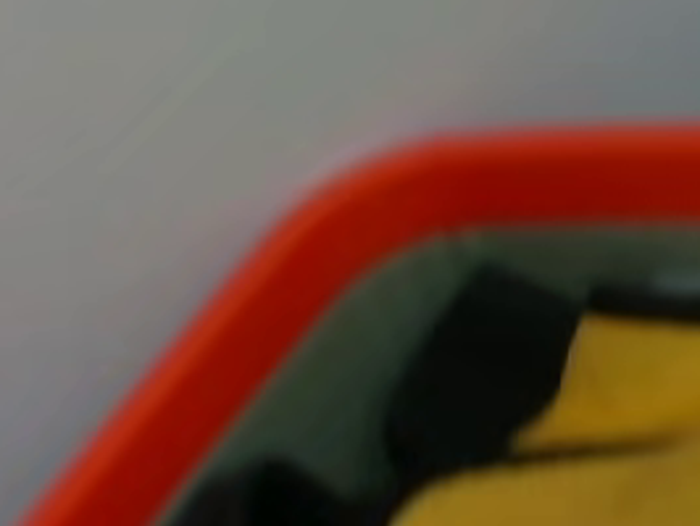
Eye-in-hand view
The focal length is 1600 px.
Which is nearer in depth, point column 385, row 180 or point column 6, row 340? Point column 6, row 340
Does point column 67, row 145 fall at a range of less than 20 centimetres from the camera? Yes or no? No
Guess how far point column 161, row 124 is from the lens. 27.2 centimetres
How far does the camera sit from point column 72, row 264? 26.5 centimetres
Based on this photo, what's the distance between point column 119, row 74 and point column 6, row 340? 4.7 centimetres
